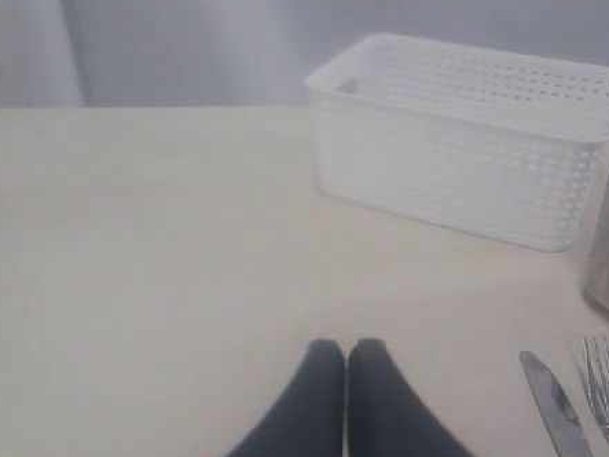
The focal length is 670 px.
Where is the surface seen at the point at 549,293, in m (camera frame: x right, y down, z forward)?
(0.158, 0.042, 0.430)

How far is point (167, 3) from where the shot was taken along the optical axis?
0.778 meters

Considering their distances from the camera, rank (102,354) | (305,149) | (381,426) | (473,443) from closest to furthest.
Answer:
(381,426)
(473,443)
(102,354)
(305,149)

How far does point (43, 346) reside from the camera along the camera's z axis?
406mm

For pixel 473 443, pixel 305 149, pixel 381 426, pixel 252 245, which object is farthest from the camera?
pixel 305 149

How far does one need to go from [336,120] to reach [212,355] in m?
0.193

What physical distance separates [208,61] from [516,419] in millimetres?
600

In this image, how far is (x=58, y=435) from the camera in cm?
35.2

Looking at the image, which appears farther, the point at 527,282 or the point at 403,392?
the point at 527,282

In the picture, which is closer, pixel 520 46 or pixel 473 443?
pixel 473 443

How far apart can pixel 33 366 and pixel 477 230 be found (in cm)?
30.1

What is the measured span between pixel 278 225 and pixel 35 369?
19.1 cm

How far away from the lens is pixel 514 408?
351mm

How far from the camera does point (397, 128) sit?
1.517 ft

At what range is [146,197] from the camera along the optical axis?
1.793 feet

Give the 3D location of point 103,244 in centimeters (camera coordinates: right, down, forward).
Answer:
(-14.2, 1.1, 49.3)

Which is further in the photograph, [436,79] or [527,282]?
[436,79]

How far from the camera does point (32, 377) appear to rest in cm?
38.5

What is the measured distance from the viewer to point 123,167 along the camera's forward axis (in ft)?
1.941

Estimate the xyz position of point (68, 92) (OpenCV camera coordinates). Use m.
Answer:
(-0.276, -0.159, 0.818)

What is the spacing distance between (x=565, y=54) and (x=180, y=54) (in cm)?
47.2

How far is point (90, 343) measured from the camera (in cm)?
40.7

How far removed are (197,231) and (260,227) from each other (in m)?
0.046
